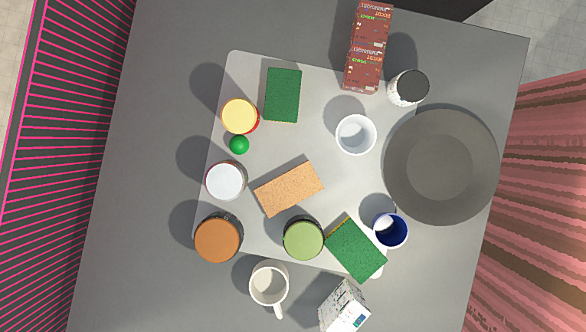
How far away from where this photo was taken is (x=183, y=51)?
1293mm

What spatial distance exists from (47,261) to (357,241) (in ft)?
1.91

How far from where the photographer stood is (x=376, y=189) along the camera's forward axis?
1.30 meters

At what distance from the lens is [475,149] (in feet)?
4.24

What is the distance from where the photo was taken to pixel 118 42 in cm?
135.9

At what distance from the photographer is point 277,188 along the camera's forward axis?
127.0 centimetres

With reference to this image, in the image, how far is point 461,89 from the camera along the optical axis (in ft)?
4.26

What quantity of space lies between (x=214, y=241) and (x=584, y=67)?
5.105 feet

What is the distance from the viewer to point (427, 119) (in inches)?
50.46

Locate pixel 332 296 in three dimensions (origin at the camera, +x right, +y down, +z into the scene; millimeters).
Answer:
(78, 254, 1283)

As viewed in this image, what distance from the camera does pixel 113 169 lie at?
130.2cm

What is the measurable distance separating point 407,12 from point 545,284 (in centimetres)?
68.7

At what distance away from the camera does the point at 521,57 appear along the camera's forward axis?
4.249 feet

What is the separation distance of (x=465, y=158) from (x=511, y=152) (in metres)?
0.67

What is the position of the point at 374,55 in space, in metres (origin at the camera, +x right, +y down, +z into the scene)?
(0.149, -0.200, 1.192)

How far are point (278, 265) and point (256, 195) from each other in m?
0.14

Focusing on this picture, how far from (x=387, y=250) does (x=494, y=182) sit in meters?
0.25

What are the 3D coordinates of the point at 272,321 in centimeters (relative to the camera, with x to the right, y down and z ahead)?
(-4.1, 31.0, 131.4)
